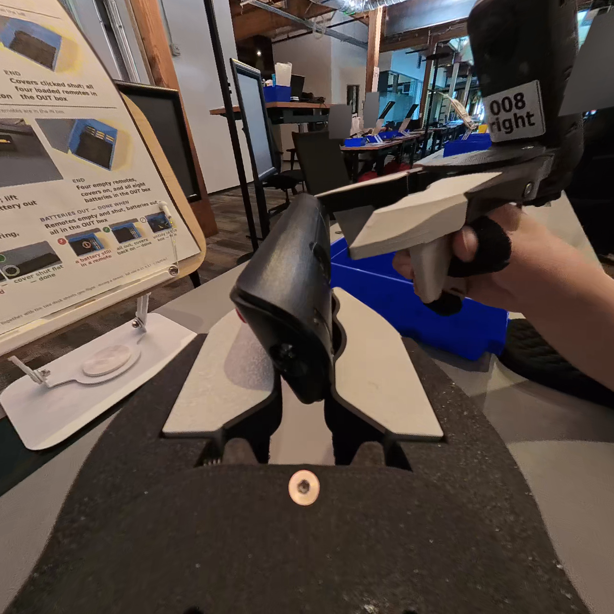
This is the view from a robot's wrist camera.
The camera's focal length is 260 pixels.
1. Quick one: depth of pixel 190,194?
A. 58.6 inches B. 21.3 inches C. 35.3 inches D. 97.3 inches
C
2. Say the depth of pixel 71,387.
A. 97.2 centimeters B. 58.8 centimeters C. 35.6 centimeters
C
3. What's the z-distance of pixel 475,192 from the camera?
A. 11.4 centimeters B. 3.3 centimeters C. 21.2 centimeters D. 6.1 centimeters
A
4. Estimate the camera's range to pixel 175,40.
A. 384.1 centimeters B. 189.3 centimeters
A
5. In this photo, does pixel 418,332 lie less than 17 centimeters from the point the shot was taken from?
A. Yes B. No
B
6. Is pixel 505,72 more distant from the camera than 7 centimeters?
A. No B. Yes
B
